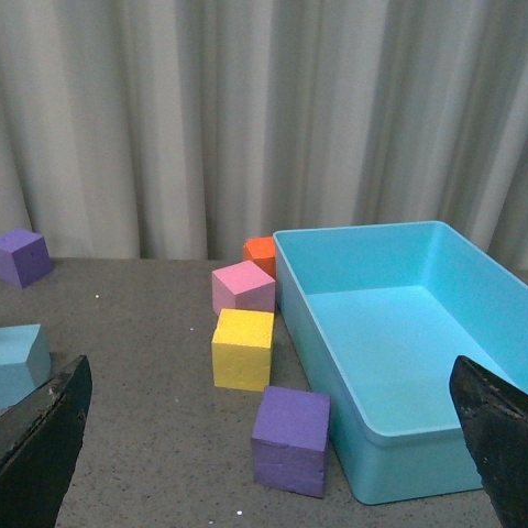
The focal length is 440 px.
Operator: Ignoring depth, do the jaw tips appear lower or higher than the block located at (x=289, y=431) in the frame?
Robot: higher
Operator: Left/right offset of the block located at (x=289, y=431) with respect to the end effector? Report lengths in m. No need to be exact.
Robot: 0.04 to the right
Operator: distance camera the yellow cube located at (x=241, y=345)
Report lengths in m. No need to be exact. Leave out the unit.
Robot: 0.44
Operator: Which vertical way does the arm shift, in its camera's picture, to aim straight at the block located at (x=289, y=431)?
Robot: down
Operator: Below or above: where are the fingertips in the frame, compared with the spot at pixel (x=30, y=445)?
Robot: above
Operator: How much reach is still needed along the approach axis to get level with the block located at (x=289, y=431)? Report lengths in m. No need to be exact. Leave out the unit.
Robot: 0.16
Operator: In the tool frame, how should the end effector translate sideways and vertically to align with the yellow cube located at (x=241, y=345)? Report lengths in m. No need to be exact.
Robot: 0.01 to the right and 0.22 down
